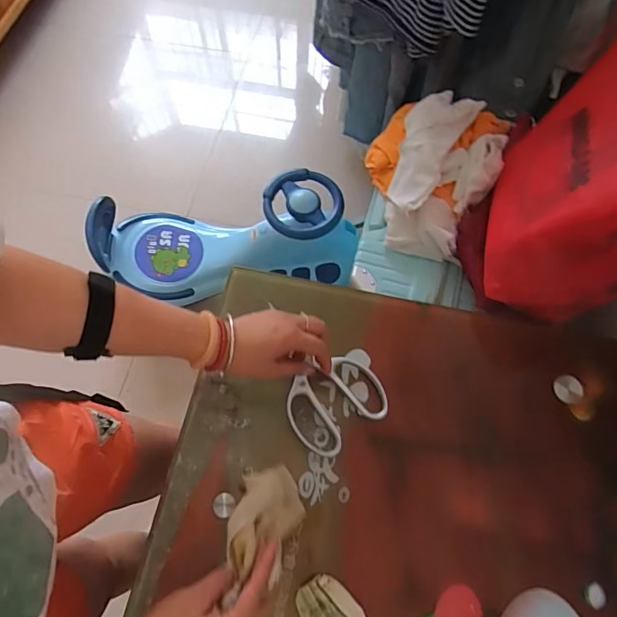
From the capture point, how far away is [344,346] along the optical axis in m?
0.594

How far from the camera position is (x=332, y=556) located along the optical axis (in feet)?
1.627

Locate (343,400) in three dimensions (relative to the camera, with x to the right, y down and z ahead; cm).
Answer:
(4.3, 11.4, 55.6)

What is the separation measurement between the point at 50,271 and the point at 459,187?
0.545 metres

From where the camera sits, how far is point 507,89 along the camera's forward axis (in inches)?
30.95

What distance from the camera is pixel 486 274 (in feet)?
1.884

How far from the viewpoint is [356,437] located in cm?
53.7

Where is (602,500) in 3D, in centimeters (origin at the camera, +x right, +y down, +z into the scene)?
(32.3, 21.0, 49.6)

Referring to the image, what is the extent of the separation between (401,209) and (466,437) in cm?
31.9

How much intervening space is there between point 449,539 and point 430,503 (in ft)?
0.127

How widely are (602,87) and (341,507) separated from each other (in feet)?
1.792

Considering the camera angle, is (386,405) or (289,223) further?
(289,223)

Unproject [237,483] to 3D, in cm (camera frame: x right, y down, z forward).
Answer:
(-8.2, 20.0, 51.6)

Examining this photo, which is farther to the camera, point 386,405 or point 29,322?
point 386,405

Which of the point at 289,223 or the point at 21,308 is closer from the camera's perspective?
the point at 21,308

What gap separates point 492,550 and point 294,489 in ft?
0.732

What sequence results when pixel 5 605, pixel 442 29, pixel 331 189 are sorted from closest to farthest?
pixel 5 605
pixel 442 29
pixel 331 189

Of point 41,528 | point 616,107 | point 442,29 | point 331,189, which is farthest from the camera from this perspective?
point 331,189

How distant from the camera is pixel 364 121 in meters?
1.107

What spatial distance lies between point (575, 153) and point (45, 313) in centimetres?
55.3

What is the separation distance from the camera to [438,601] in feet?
1.550

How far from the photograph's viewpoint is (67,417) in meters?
0.514

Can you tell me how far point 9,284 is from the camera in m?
0.333
